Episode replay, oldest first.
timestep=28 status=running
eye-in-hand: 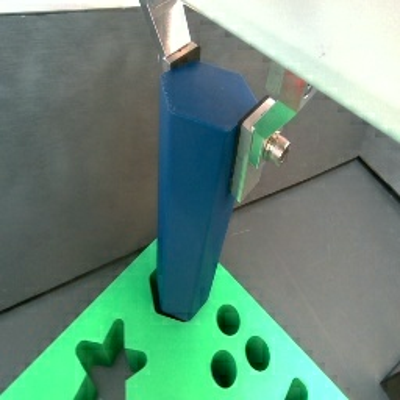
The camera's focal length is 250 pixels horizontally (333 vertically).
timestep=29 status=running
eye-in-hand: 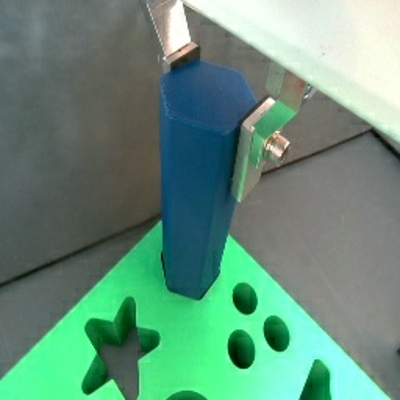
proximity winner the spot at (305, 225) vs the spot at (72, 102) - the spot at (72, 102)
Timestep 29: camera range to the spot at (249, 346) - 19.7 centimetres
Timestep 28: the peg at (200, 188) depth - 12.5 centimetres
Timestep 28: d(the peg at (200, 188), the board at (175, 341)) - 12.5 centimetres
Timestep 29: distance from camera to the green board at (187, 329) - 19.0 centimetres
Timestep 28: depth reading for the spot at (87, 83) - 26.0 centimetres
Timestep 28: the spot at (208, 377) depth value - 19.4 centimetres
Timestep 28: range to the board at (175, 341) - 20.5 centimetres
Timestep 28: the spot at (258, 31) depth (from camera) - 8.1 centimetres
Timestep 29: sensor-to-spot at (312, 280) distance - 28.0 centimetres
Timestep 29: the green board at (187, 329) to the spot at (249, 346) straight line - 5.2 centimetres
